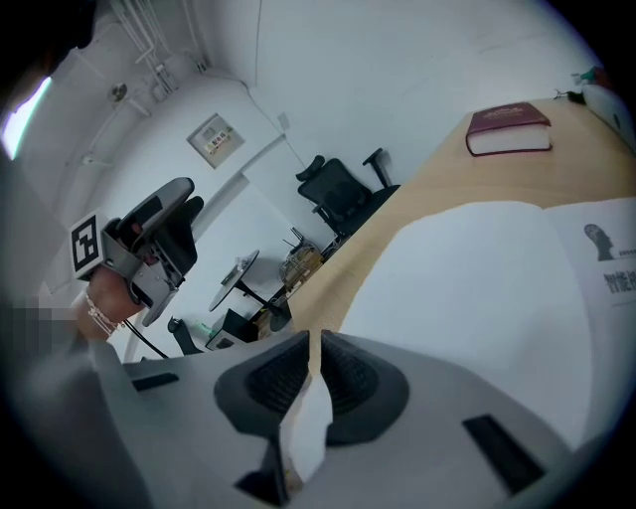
Depth to the spot at (205, 339), please.
1.75 m
Depth to the spot at (357, 162), please.
1.14 m
Depth to the spot at (227, 249), please.
1.57 m
